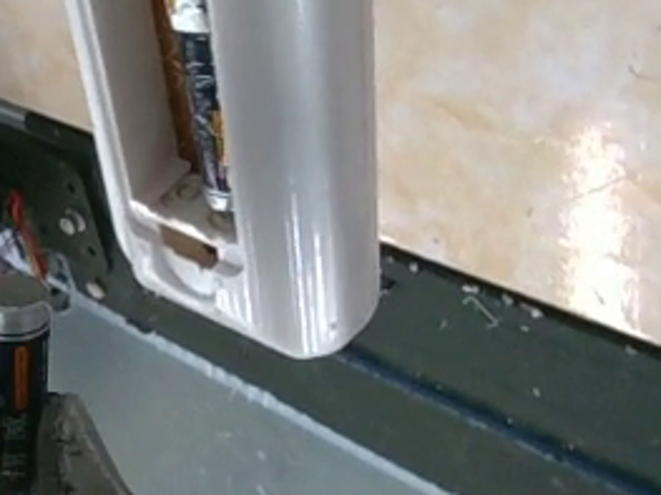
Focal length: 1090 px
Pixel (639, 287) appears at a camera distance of 0.351 m.
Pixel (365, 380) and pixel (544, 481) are 0.078 m apart.
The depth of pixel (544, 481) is 0.425 m.
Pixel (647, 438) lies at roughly 0.385 m from the camera.
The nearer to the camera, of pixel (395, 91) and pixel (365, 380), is pixel (395, 91).
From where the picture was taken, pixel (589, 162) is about 0.334 m away.
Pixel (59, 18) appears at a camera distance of 0.462 m.
